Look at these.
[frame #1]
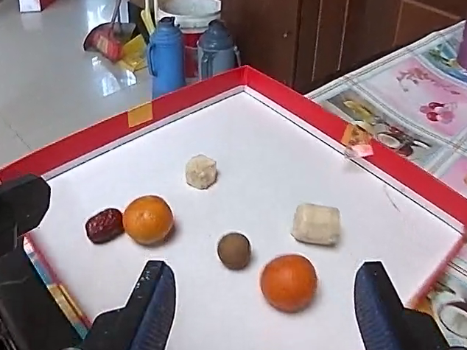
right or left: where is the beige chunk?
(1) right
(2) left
(1) right
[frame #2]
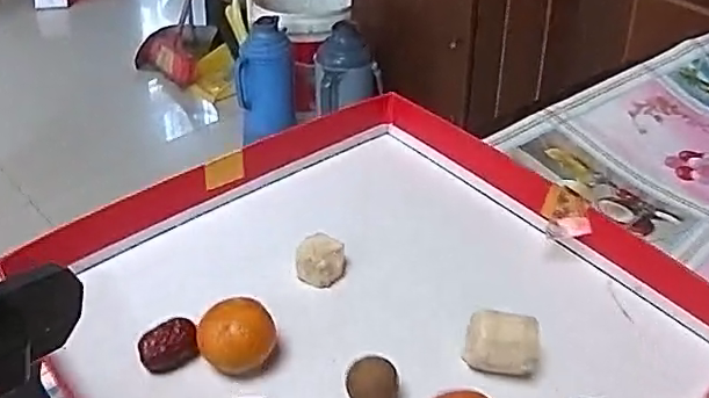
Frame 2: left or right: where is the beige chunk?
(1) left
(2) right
(2) right
